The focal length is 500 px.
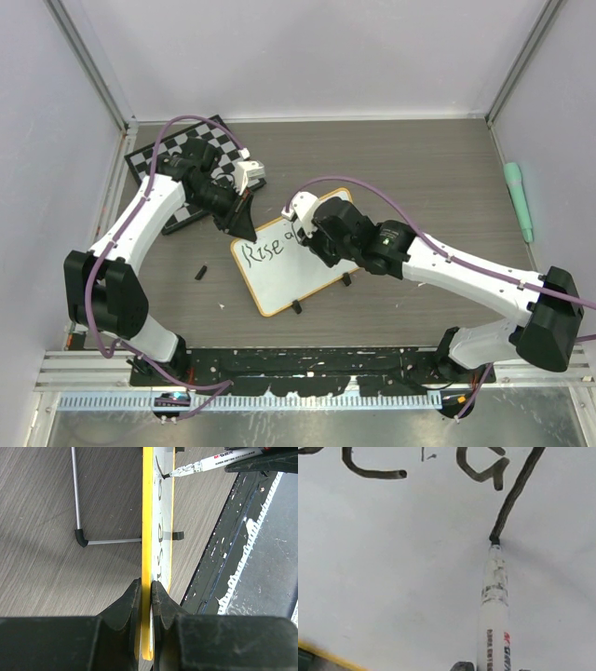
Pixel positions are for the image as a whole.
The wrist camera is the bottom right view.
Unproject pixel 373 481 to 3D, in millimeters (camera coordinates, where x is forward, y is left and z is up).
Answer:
(182, 25, 26)

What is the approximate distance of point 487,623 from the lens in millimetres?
147

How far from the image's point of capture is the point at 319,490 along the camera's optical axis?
0.193 metres

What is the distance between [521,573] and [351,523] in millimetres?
68

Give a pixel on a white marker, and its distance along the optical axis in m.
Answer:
(495,636), 0.142 m

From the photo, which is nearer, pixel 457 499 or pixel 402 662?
pixel 457 499

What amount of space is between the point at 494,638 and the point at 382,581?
8.8 cm

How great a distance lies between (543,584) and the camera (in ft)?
0.615

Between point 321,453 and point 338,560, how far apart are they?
5.2cm

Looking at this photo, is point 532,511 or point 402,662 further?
point 402,662

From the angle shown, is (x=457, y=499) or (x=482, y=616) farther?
(x=457, y=499)

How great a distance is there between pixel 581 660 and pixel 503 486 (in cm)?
9.2

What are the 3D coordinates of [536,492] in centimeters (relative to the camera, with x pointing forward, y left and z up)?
(16.1, -2.9, 2.1)

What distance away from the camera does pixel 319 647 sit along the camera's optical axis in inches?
10.85

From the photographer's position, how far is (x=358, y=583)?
0.737 ft

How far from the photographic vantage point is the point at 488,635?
5.65 inches

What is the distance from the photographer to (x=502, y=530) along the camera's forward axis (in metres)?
0.176

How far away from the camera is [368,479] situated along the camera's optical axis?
0.597 feet
